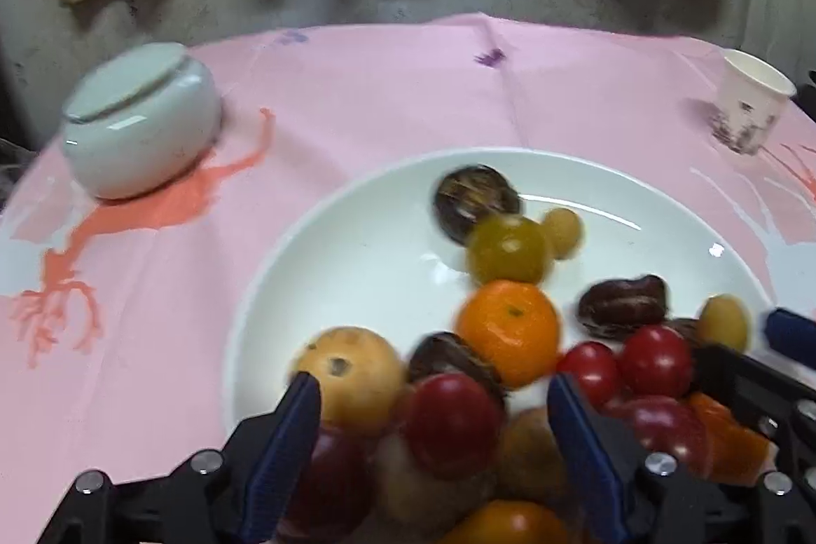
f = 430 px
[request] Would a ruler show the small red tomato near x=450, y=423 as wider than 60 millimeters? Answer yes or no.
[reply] No
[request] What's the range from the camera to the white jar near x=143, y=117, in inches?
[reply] 9.2 inches
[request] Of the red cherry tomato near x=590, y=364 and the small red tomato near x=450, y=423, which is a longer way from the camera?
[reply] The red cherry tomato
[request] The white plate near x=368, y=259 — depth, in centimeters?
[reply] 21.9 centimeters
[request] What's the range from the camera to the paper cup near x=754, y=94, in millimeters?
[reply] 253 millimeters
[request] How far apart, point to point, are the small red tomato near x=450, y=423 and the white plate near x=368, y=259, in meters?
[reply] 0.118 meters
